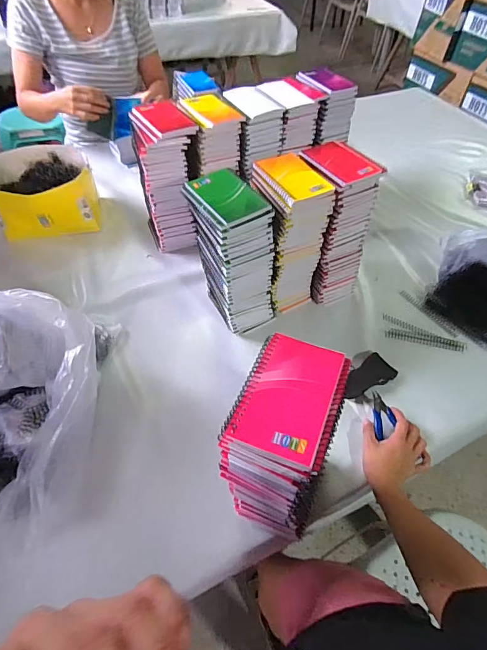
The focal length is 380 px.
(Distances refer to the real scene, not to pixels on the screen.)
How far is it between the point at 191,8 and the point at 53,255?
2.121 m

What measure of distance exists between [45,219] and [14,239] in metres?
0.084

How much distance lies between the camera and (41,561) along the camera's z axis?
18.65 inches

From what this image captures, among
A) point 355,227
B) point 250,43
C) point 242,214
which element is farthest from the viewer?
point 250,43

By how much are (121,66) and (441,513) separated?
57.18 inches

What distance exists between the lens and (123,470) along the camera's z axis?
22.21 inches

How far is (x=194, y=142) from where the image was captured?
0.752 meters

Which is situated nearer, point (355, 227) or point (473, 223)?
point (355, 227)

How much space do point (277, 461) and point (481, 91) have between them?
2138mm

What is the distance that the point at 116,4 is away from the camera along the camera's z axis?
1100 millimetres

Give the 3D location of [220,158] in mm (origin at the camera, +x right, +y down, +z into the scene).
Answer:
(-46, -347, 795)

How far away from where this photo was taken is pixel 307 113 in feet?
2.726

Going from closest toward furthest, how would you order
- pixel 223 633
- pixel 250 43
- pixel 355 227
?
pixel 355 227 < pixel 223 633 < pixel 250 43

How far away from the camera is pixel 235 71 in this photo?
246.7 centimetres

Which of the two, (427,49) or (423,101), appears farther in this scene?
(427,49)

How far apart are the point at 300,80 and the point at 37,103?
2.373 feet

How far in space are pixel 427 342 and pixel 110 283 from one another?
666 millimetres

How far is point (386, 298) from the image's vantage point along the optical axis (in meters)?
0.806

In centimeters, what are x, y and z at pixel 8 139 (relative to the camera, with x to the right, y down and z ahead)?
(-103.1, -81.8, 171.8)

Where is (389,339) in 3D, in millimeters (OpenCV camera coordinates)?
(289, 29, 736)

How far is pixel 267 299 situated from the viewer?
722mm

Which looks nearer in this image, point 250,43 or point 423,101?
point 423,101

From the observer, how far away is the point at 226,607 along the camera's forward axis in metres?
1.061
